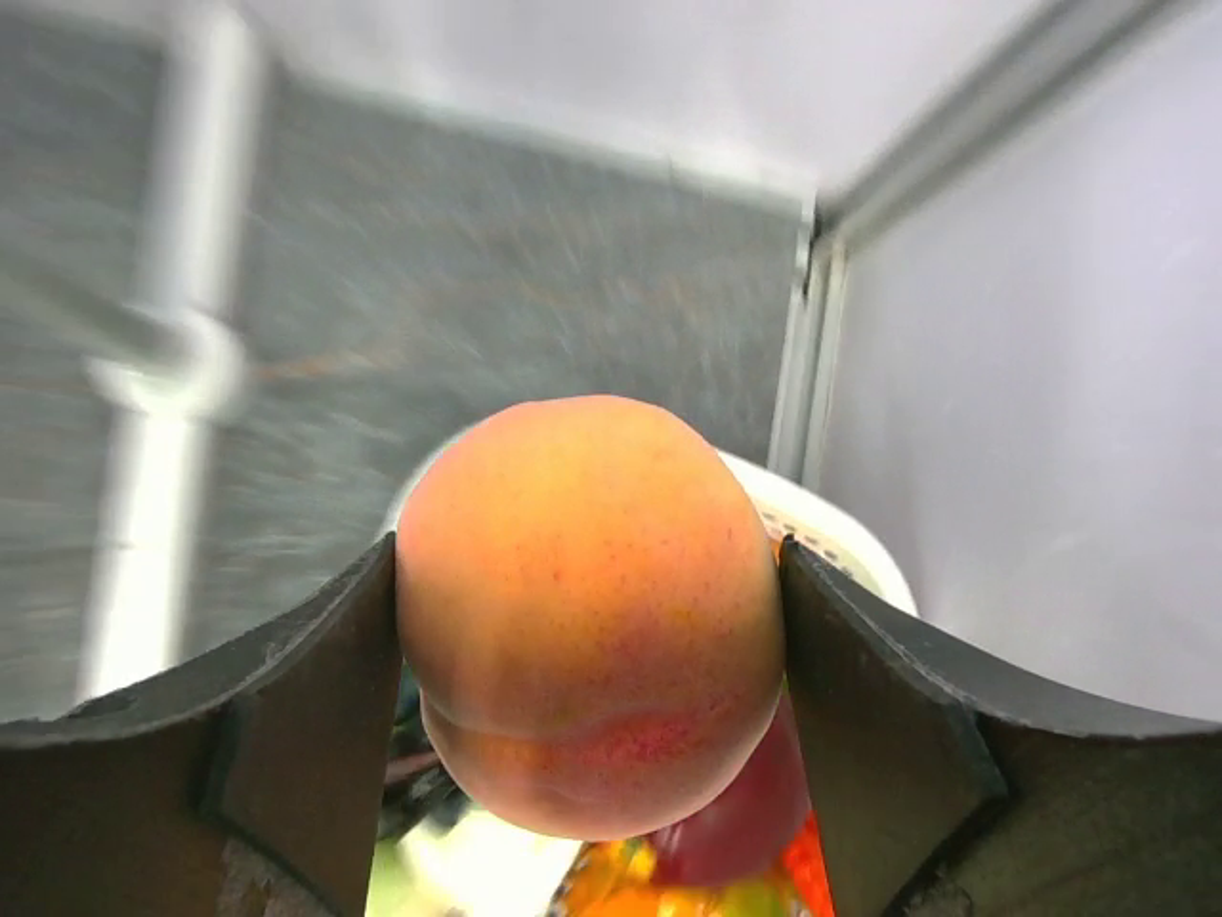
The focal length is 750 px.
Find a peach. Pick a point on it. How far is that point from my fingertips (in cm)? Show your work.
Where the fingertips would meet: at (597, 565), depth ≈ 14.9 cm
Peach: at (589, 652), depth ≈ 11.0 cm
Forward = object depth − fingertip depth = 11.0 − 14.9 = -3.9 cm
Right of the fingertips ≈ -0.1 cm
Down from the fingertips ≈ 0.7 cm
Straight-line distance = √(forward² + right² + down²) = √((-3.9)² + (-0.1)² + 0.7²) = 4.0 cm
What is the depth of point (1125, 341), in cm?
25.7
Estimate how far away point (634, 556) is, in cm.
11.3
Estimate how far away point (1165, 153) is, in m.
0.255
